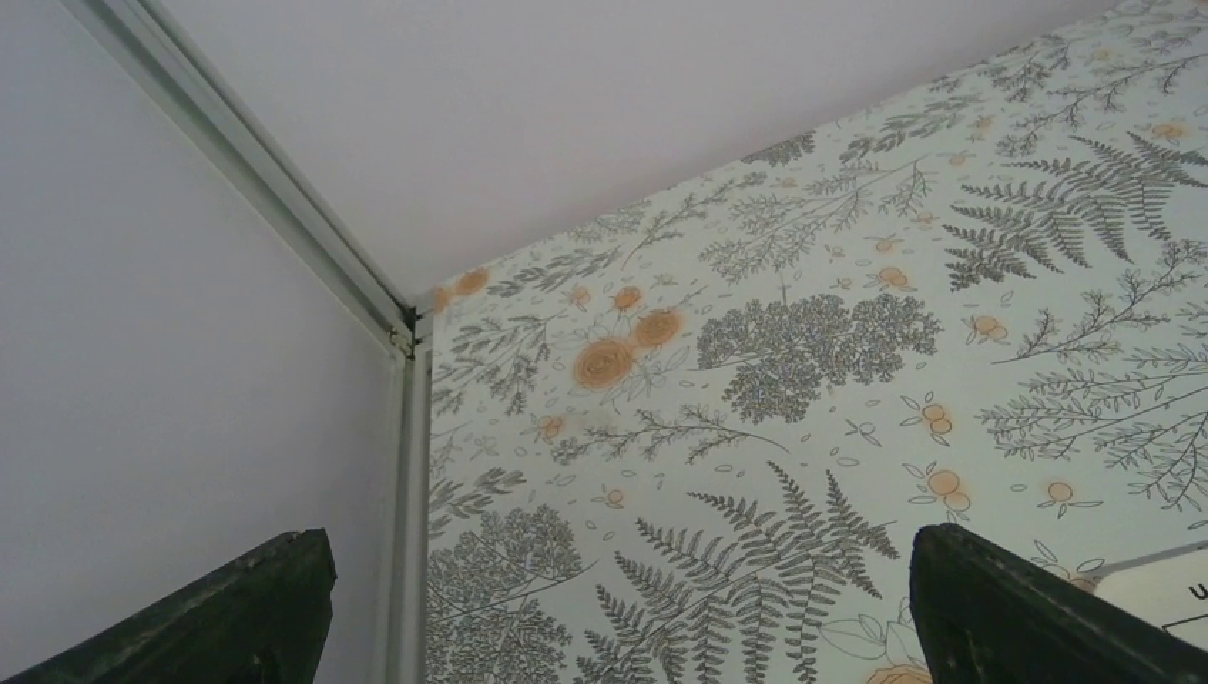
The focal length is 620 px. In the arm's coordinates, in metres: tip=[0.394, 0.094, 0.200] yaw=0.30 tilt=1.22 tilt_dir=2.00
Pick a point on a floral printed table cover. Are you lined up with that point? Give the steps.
Floral printed table cover: at (862, 345)
Going straight down, the gripper lands: below the picture
Offset right in the picture ≈ 0.076 m
Offset up in the picture ≈ 0.187 m
Picture right, in the arm's axes = (cos(yaw), sin(yaw)) = (cos(0.30), sin(0.30)) = (0.955, 0.296)
Picture up, in the arm's axes = (-sin(yaw), cos(yaw)) = (-0.296, 0.955)
Move = offset right · picture right + offset up · picture up = 0.076 · (0.955, 0.296) + 0.187 · (-0.296, 0.955) = (0.017, 0.201) m
New position = tip + move = (0.394, 0.094) + (0.017, 0.201) = (0.411, 0.295) m
Length of the move = √(0.017² + 0.201²) = 0.202 m
Lined up (within 0.02 m)? 0.202 ≥ 0.02, so no
